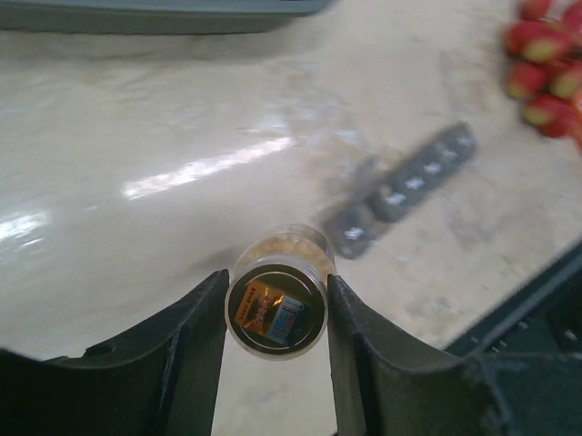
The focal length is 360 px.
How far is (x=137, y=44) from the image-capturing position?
252 millimetres

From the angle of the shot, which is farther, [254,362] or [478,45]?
[478,45]

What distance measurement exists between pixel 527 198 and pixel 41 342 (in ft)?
1.696

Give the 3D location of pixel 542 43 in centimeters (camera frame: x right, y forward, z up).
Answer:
(27.4, 39.1, 19.8)

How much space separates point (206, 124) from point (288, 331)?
0.629ft

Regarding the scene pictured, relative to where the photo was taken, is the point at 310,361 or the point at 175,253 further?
the point at 310,361

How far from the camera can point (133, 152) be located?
0.248 meters

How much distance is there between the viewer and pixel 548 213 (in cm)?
46.3

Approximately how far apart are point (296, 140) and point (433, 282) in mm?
206

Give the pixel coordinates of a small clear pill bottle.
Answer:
(276, 303)

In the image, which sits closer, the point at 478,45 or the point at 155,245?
the point at 155,245

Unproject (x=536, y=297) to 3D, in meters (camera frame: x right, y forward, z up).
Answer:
(0.307, 0.448, -0.098)

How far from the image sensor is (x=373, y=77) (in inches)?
13.54

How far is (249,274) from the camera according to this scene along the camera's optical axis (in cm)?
13.3

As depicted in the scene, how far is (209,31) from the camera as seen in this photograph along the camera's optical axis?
26.5cm

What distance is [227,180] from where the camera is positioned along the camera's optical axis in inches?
10.91

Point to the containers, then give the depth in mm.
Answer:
(409, 187), 329 mm

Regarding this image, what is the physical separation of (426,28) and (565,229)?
0.332 metres

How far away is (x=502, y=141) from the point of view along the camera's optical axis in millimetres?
427
